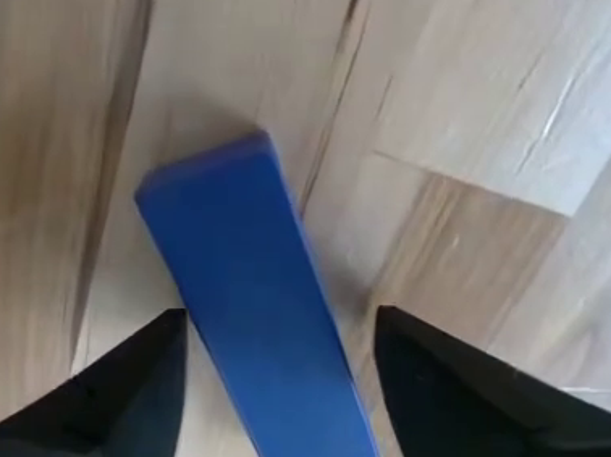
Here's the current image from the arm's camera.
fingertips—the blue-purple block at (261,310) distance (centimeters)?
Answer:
1.2 centimeters
